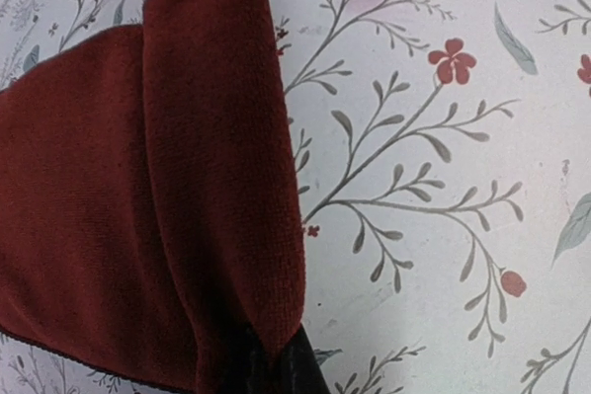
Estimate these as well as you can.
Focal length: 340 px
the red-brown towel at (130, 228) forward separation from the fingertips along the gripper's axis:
2.7 cm.
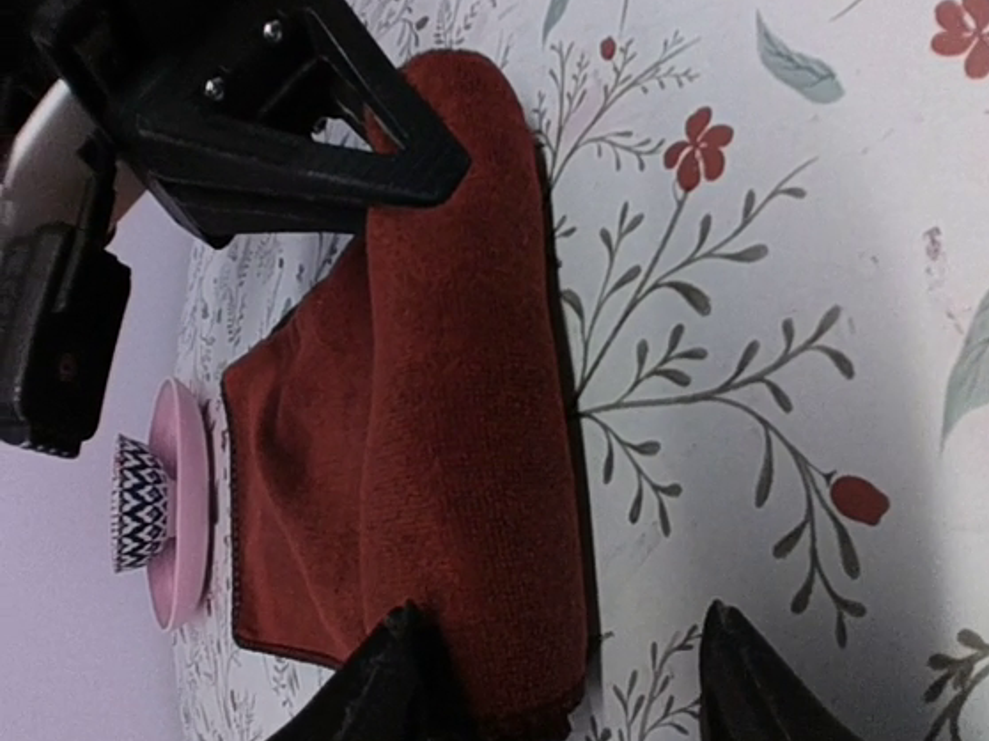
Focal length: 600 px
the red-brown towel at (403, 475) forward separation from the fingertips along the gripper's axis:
2.9 cm.
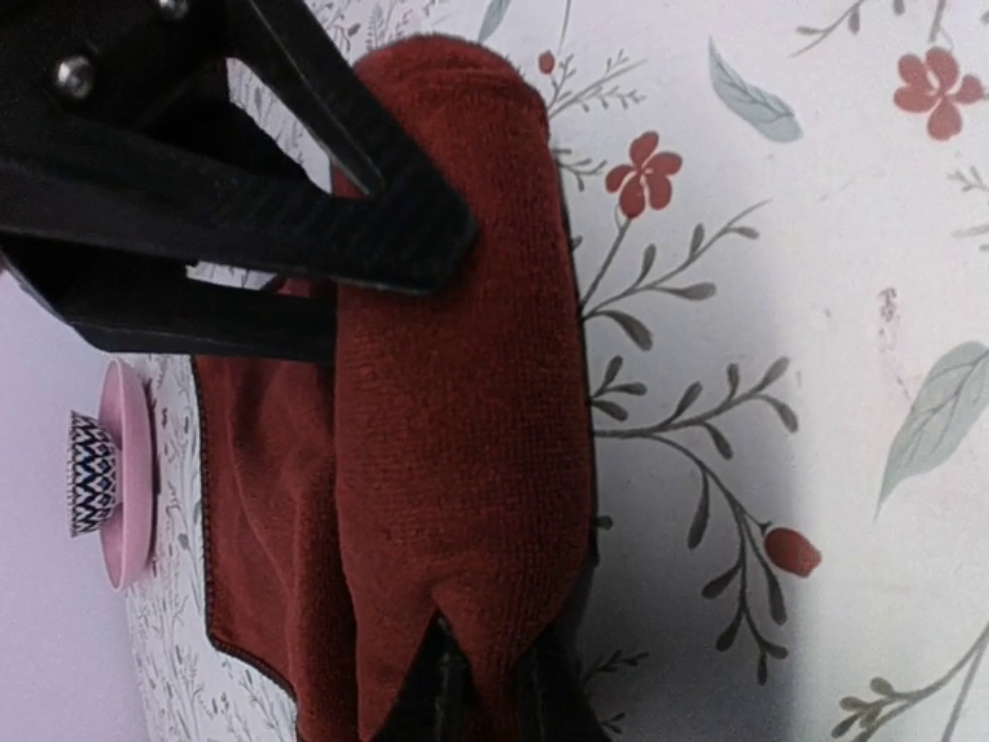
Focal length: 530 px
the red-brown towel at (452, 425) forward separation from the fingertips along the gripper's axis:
0.7 cm.
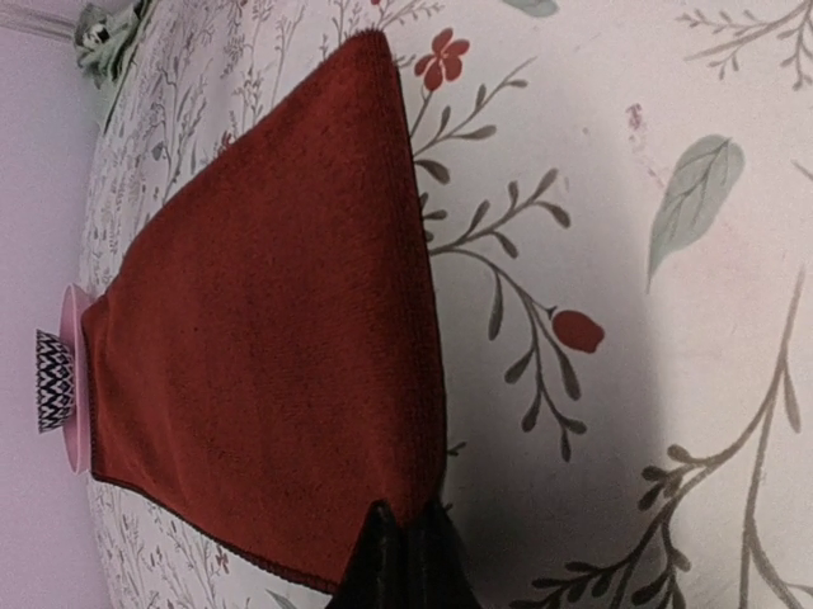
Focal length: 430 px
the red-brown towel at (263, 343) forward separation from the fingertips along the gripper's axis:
4.4 cm.
